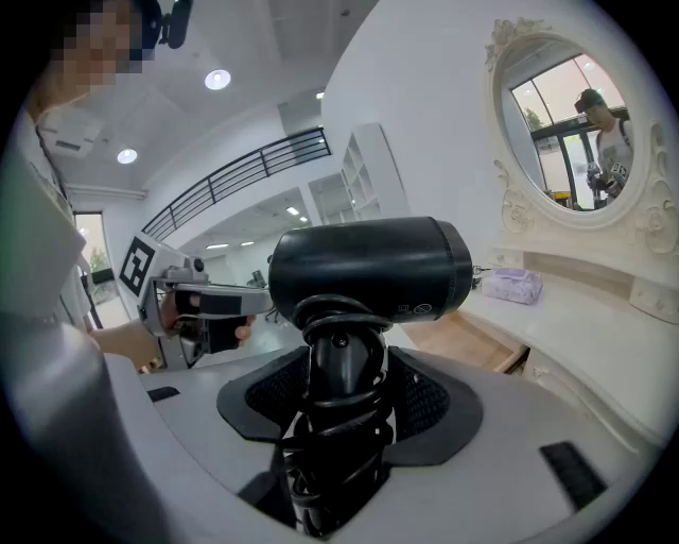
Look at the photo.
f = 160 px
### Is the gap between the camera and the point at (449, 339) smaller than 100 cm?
Yes

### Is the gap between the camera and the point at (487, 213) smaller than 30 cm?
No

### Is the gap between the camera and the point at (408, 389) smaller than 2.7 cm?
No

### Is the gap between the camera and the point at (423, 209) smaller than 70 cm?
No

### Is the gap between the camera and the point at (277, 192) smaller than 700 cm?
Yes

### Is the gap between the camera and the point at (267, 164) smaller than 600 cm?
Yes

